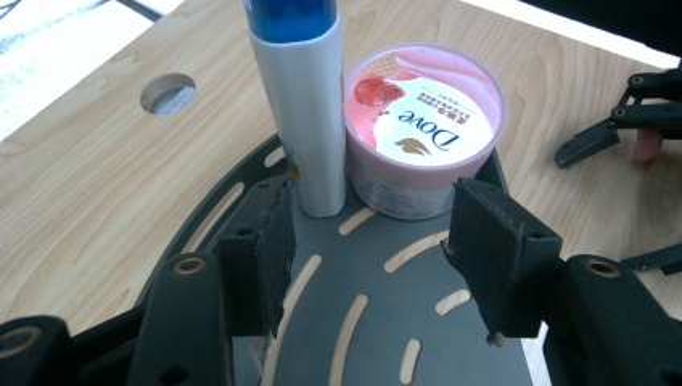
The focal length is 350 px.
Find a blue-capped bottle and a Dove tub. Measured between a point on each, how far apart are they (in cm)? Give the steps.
Blue-capped bottle: at (295, 28), depth ≈ 11.4 cm
Dove tub: at (425, 106), depth ≈ 20.0 cm
Gap across the image ≈ 6.4 cm
Depth gap = 20.0 − 11.4 = 8.6 cm
Straight-line distance = √(gap across the image² + depth gap²) = √(6.4² + 8.6²) = 10.7 cm
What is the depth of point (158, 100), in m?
0.316
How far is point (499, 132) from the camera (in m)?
0.190
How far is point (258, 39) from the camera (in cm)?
12.2
